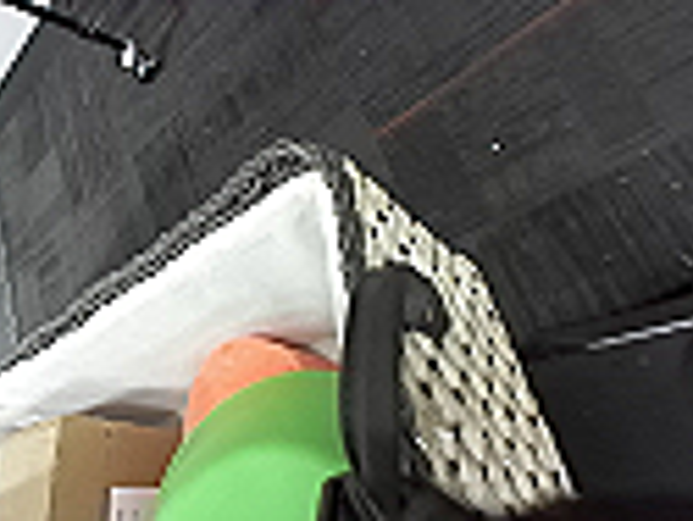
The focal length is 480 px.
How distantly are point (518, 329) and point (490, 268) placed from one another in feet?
0.323

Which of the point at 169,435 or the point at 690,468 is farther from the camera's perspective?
the point at 690,468

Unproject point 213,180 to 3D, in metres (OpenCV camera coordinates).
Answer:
(-0.310, -0.187, 1.098)

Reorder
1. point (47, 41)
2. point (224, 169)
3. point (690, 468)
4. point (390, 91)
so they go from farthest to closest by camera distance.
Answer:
point (47, 41), point (224, 169), point (390, 91), point (690, 468)

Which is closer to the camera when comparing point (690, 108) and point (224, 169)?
point (690, 108)

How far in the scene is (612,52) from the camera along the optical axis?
2.299 feet

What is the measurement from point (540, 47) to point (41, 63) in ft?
5.144

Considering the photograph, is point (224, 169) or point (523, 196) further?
point (224, 169)

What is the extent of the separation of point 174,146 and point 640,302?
1.007 meters

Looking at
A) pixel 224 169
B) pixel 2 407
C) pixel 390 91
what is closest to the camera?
pixel 2 407

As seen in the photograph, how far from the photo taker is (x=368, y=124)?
89.0 centimetres

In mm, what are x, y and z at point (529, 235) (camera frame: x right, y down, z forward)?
(263, -36, 744)

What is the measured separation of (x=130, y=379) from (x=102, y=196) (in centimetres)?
114.4

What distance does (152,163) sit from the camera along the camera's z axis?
3.994 ft

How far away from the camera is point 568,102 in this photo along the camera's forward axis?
0.726 meters

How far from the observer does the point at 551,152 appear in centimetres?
73.4

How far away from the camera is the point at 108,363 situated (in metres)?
0.346

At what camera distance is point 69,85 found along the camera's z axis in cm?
145.7

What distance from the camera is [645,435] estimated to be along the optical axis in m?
0.640

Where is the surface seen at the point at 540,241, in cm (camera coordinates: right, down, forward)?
(27.6, -2.8, 73.7)

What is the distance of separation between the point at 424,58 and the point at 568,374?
1.782ft

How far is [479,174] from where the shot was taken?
0.786 metres

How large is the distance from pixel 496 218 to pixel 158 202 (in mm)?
835
